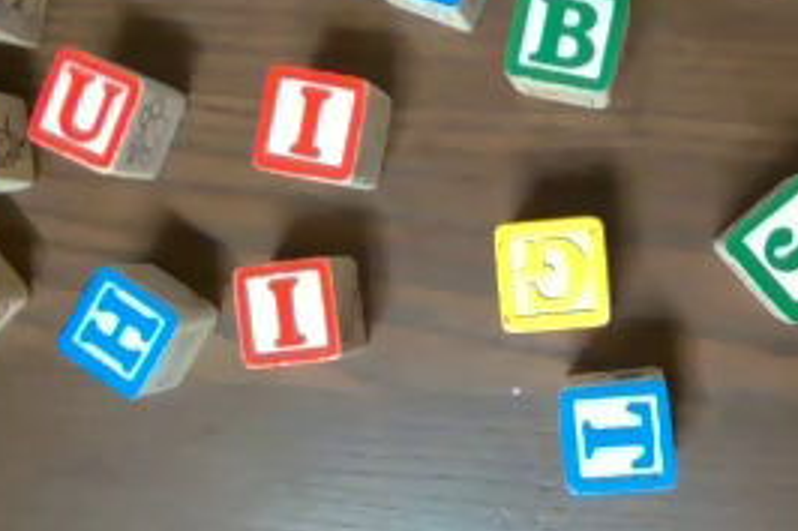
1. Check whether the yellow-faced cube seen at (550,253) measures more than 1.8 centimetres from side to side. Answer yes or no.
yes
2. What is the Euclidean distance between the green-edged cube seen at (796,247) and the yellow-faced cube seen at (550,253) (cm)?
6.6 centimetres
